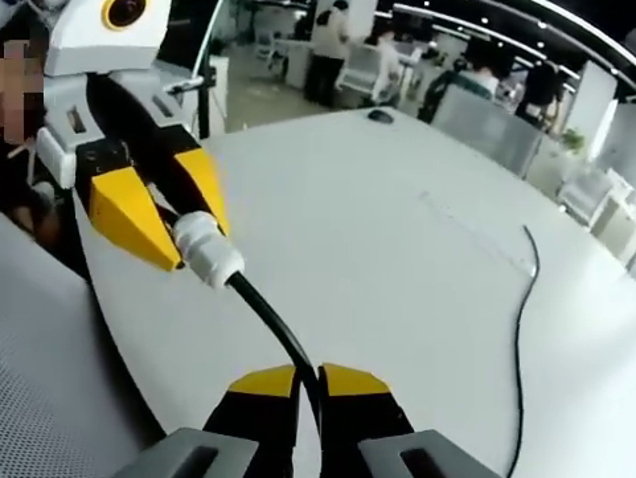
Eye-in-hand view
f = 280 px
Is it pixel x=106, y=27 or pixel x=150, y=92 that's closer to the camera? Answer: Pixel x=106, y=27
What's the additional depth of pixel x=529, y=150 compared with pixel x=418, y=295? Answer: 46.4 centimeters
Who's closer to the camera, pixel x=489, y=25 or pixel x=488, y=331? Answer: Pixel x=488, y=331
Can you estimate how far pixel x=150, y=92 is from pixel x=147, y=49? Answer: 2.9 centimeters
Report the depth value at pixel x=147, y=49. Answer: 11.6 centimeters
